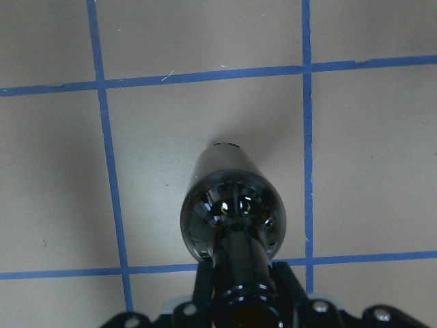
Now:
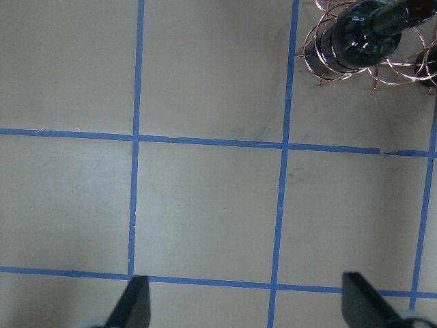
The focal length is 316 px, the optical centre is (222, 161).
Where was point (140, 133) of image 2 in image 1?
[313, 62]
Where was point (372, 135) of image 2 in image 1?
out of view
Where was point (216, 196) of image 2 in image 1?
[425, 138]
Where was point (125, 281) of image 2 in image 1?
[303, 266]
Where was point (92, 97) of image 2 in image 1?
[240, 16]
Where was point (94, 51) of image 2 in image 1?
out of view
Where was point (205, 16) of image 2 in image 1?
out of view
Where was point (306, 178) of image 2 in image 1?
out of view
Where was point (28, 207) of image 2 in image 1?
[163, 185]
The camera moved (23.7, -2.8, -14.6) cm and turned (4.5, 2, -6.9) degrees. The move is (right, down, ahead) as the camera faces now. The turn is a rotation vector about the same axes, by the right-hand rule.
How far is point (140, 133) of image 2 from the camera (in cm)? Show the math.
Same point in image 1: (313, 62)
Lens distortion: small
Without the rotation = (313, 62) rotated by (-4.5, -2, 6.9) degrees = (309, 100)
Disparity in x = 309 - 140 = 169 px
Pixels from centre = 309 - 222 = 87 px
Depth = (focal length × move right - pixels from centre × move ahead) / disparity = (316 × 23.7 - 87 × (-14.6)) / 169 = (7489.2 - (-1270.2)) / 169 = 8759.4 / 169 = 51.8 cm
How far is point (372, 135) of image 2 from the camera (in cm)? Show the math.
Same point in image 1: out of view, so can't triangulate
Depth ≈ 51.0 cm
